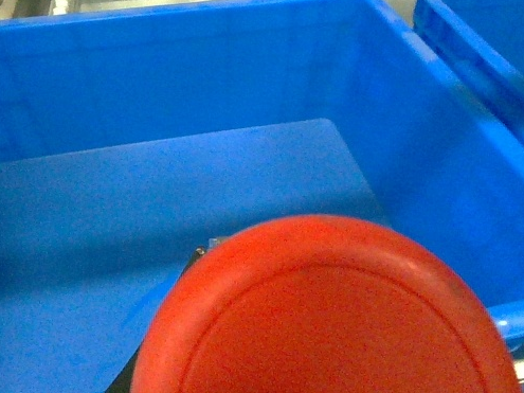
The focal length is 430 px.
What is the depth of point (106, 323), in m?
0.350
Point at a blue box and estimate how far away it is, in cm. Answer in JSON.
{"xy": [69, 150], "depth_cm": 45.6}
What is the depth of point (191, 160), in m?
0.459
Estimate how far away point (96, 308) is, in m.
0.358
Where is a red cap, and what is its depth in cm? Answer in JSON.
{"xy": [313, 311], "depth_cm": 7.3}
